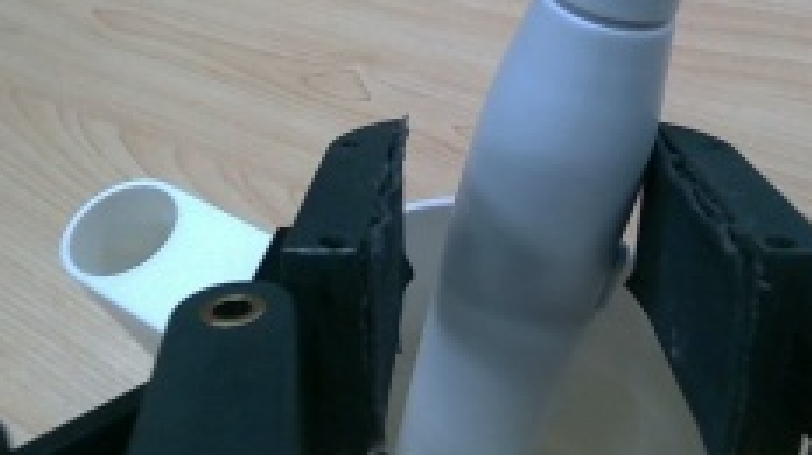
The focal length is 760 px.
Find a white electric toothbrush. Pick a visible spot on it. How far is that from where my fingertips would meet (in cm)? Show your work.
Where the fingertips would meet: pixel (520, 180), depth ~ 11.2 cm
White electric toothbrush: pixel (561, 145), depth ~ 8.7 cm
Ahead = object depth - fingertip depth = 8.7 - 11.2 = -2.5 cm
Right of the fingertips ~ 0.3 cm
Down from the fingertips ~ -0.5 cm
Straight-line distance = sqrt(ahead**2 + right**2 + down**2) = sqrt((-2.5)**2 + 0.3**2 + (-0.5)**2) = 2.6 cm
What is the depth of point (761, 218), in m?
0.077
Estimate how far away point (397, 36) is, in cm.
31.5
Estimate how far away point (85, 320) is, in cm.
23.7
